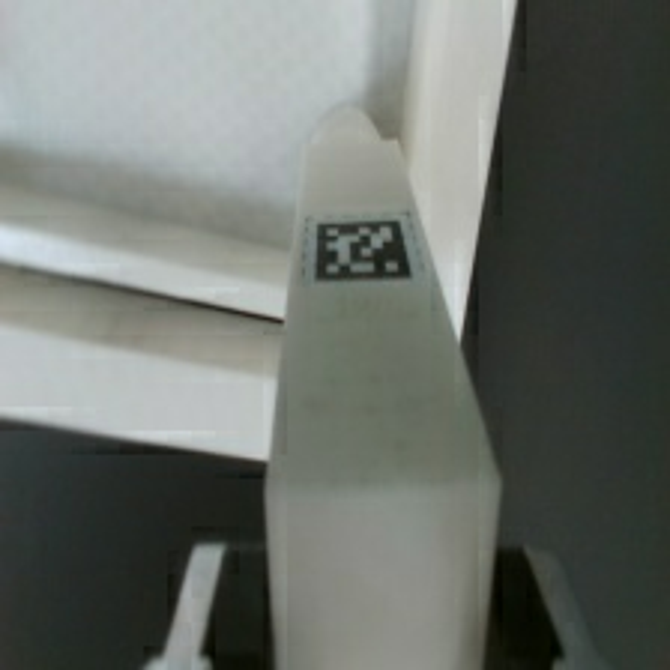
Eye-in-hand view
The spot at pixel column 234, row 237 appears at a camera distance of 19 cm.
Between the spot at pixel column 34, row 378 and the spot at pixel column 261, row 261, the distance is 8 cm.
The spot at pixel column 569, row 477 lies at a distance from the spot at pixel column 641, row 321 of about 5 cm.
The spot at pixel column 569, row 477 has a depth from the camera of 23 cm.
